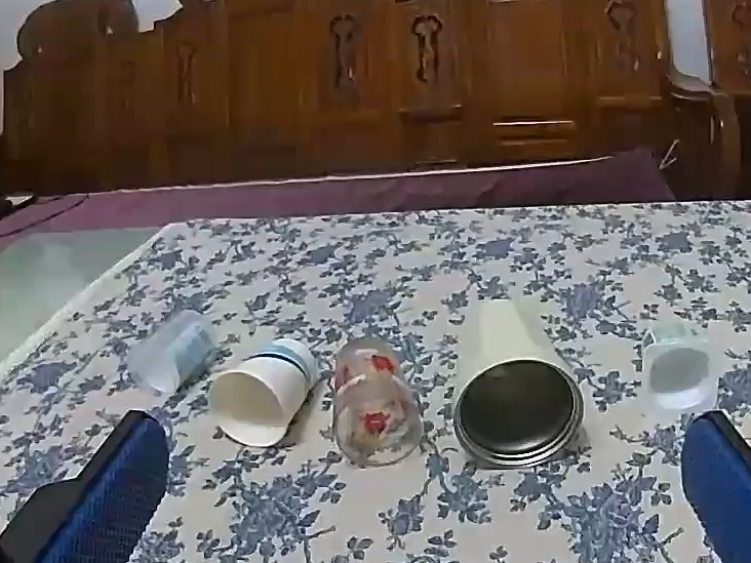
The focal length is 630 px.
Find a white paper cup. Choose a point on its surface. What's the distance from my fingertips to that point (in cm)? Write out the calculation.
Where the fingertips would meet: pixel (429, 417), depth: about 12.9 cm
White paper cup: pixel (260, 396), depth: about 47.0 cm
Ahead = object depth - fingertip depth = 47.0 - 12.9 = 34.1 cm
Right of the fingertips: about -12.8 cm
Down from the fingertips: about 8.2 cm
Straight-line distance = sqrt(ahead^2 + right^2 + down^2) = sqrt(34.1^2 + (-12.8)^2 + 8.2^2) = 37.3 cm
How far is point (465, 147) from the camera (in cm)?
156.0
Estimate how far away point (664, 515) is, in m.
0.37
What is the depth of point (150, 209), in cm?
151.8
